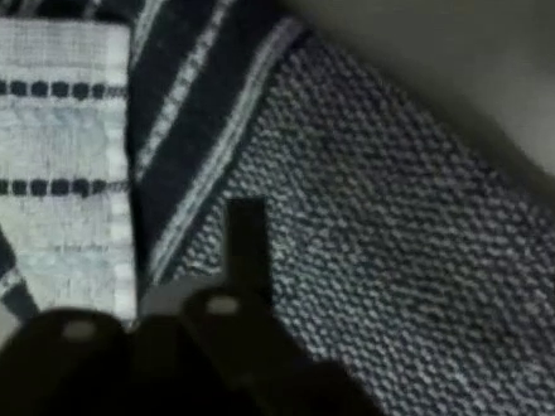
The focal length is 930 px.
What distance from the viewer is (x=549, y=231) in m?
0.238

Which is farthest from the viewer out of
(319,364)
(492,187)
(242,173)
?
(242,173)

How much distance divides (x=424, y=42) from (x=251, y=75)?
0.048m

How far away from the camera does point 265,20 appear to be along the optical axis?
25.1 centimetres

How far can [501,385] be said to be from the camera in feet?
0.818

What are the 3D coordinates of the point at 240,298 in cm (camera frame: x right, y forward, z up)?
(-0.5, 12.6, -1.2)

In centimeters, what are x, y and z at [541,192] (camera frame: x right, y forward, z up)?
(7.1, 24.9, 0.4)

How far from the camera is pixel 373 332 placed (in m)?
0.258

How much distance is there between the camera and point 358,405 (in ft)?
0.321

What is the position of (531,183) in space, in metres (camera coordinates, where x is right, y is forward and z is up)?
(0.068, 0.250, 0.007)

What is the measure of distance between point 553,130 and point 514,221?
0.090ft

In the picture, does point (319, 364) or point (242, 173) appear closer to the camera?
point (319, 364)

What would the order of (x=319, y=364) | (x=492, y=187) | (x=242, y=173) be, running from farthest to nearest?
(x=242, y=173) → (x=492, y=187) → (x=319, y=364)

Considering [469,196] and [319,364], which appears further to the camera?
[469,196]

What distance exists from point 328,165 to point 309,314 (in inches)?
1.69

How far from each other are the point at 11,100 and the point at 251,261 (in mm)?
151

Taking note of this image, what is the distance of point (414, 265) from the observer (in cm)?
25.0

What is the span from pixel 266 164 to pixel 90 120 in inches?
2.17

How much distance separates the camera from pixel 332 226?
0.256 meters

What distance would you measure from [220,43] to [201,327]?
149mm

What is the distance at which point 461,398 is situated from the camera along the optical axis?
25.4 cm

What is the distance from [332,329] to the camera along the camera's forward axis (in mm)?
263
